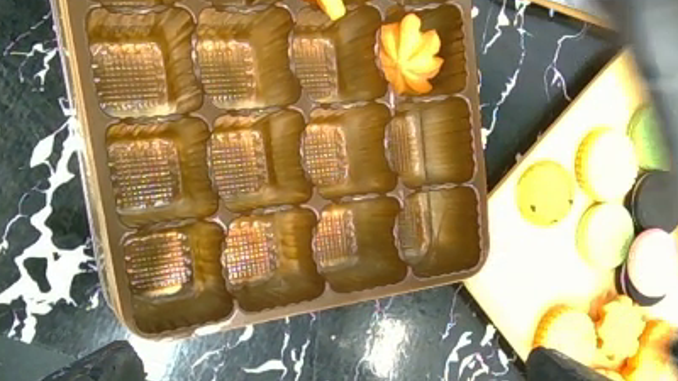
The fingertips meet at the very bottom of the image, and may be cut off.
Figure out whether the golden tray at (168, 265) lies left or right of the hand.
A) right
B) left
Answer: B)
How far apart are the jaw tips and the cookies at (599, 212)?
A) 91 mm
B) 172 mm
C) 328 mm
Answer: C)
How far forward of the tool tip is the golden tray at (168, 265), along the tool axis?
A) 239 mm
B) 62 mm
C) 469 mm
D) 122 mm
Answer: D)
